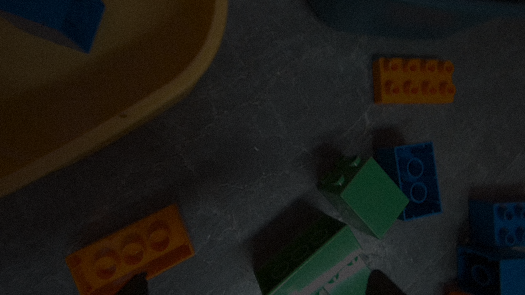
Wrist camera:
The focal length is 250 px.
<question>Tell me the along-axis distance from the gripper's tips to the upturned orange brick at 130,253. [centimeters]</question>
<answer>4.6</answer>
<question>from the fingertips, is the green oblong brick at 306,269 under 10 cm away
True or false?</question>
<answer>true</answer>
